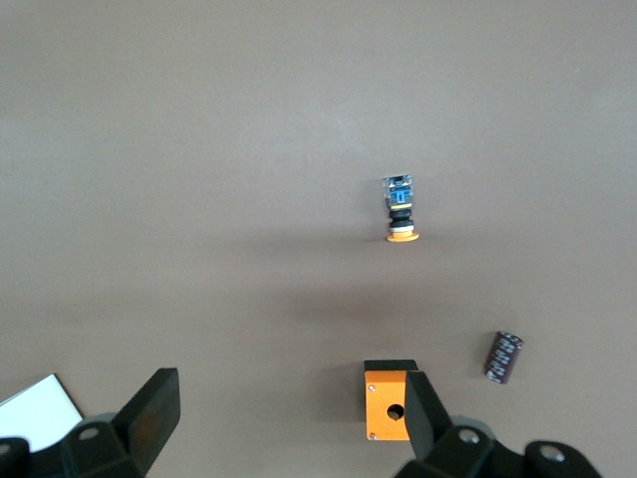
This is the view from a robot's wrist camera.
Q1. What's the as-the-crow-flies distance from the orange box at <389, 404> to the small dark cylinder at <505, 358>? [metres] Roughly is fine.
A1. 0.16 m

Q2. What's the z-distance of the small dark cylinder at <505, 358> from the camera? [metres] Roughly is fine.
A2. 0.49 m

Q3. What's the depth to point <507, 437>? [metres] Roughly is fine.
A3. 0.53 m

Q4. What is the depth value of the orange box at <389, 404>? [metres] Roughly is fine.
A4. 0.47 m

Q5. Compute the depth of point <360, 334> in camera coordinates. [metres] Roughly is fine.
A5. 0.52 m

